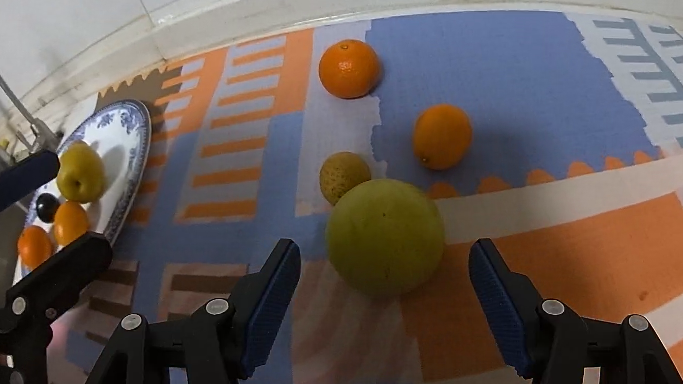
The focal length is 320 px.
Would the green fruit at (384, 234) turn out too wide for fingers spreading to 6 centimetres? no
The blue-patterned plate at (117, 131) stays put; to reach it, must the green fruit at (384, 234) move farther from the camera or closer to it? farther
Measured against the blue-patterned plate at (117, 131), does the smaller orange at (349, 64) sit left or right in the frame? right
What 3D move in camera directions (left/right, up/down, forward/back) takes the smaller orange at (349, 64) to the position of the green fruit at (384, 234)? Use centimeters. right 2.1 / down 8.4 / back 8.1
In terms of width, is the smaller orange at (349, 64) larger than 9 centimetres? no
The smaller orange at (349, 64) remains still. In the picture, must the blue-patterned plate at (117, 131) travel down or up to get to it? up
